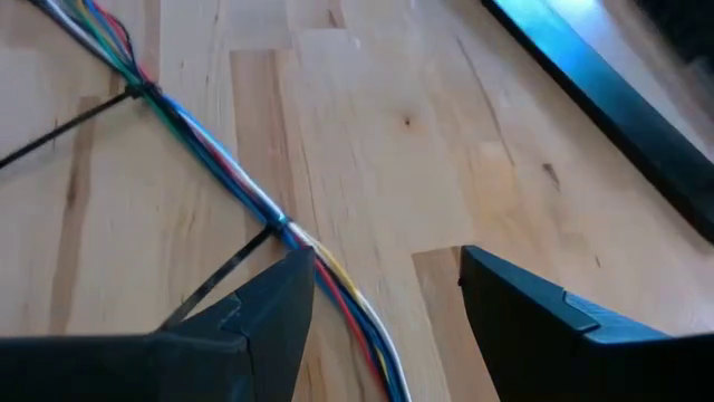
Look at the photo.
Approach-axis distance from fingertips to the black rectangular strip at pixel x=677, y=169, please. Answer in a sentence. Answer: Depth-wise, along the approach, the black rectangular strip at pixel x=677, y=169 lies in front of the fingers by 14.7 centimetres.
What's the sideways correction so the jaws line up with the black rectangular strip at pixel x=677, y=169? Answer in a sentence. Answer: To line the gripper up with the black rectangular strip at pixel x=677, y=169, it needs to move 21.3 centimetres right.
